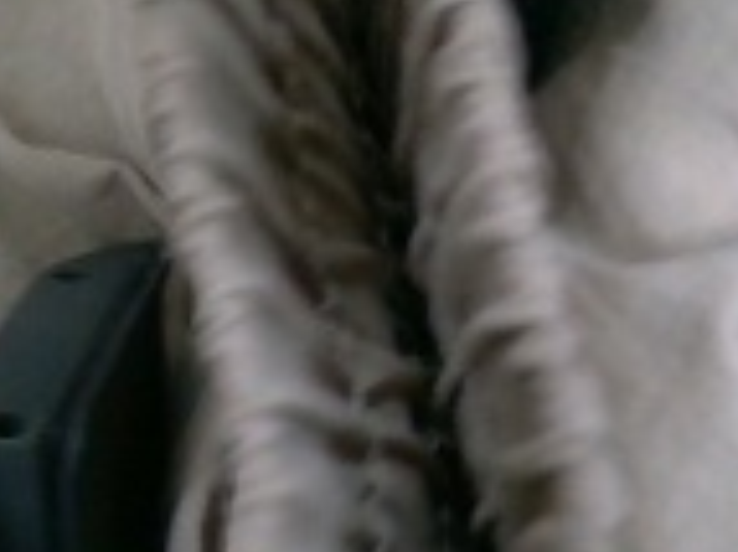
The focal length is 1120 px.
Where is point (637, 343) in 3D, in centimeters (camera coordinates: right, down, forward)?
(1.9, 0.5, 7.8)

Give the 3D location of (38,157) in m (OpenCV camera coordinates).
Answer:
(-0.032, -0.011, 0.107)

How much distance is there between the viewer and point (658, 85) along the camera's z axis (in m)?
0.082

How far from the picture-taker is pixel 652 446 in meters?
0.076

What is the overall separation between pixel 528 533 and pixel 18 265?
0.195 feet

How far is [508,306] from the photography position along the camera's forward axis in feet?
0.247

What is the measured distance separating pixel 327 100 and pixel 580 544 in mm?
37

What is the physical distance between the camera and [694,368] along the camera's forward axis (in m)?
0.077

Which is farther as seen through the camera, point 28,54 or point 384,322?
point 28,54

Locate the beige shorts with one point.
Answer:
(405, 363)

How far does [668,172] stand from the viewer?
0.081 m

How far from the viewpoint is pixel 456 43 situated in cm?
7.9

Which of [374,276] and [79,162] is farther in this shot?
[79,162]

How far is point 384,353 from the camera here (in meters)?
0.081

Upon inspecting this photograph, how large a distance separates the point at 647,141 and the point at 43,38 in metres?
0.058

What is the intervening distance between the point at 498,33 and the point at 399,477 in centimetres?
3.2

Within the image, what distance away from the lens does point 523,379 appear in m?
0.075
